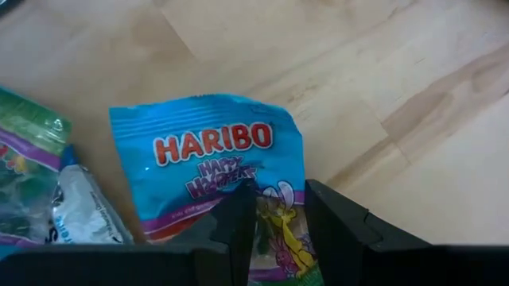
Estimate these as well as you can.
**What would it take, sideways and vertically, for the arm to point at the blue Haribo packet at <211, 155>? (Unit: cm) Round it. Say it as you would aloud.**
left by three centimetres / up by two centimetres

